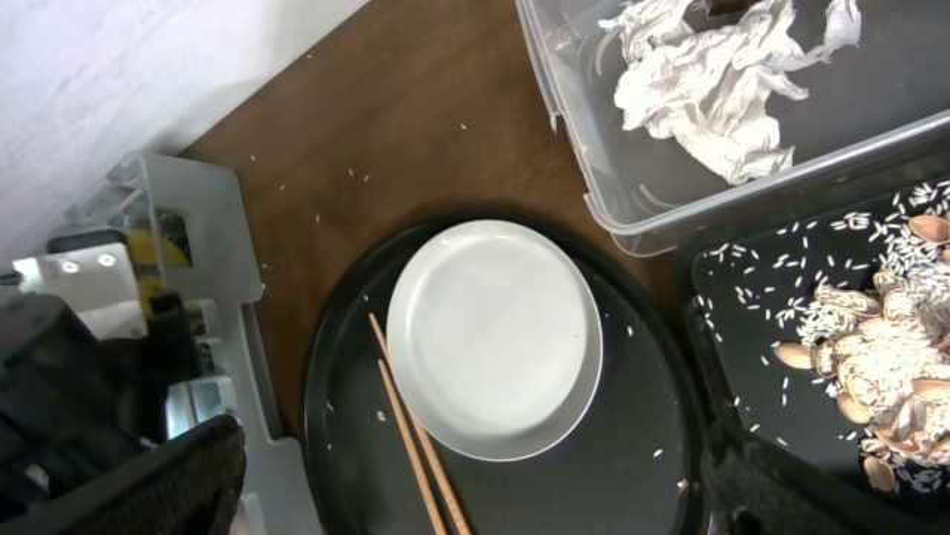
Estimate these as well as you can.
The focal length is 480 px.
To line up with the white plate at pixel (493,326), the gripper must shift right.
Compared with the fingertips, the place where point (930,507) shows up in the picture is lower.
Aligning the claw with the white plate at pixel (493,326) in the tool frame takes 1.7 cm right and 13.6 cm down.
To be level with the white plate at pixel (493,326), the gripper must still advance 26.6 cm.
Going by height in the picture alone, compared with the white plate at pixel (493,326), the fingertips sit lower.
